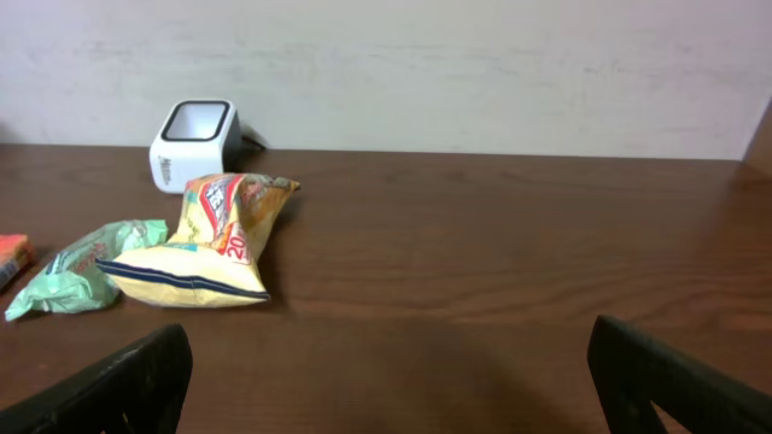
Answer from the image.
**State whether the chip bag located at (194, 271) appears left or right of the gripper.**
left

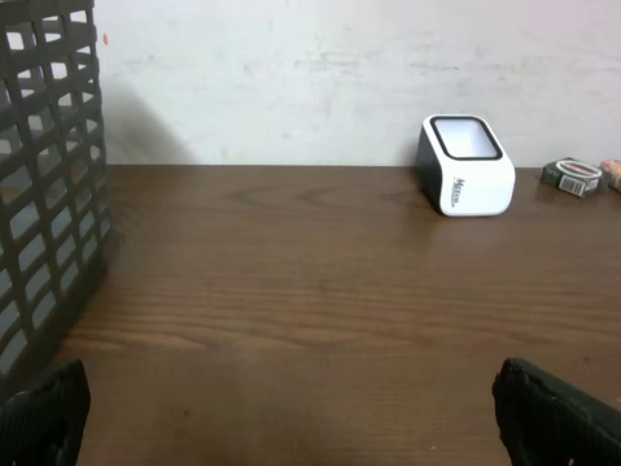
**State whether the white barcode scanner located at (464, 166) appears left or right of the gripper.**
right

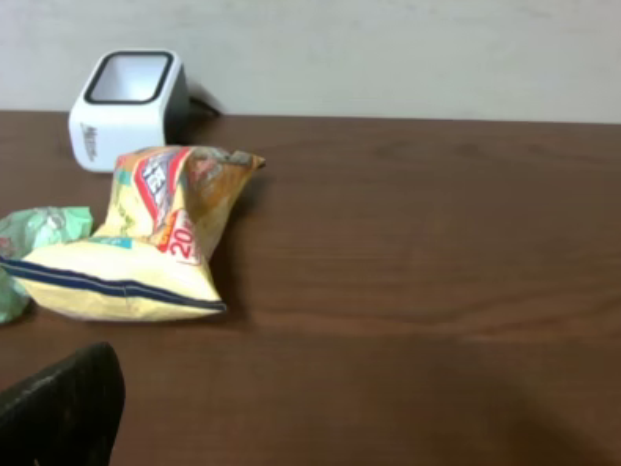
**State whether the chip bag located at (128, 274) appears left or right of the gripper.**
left

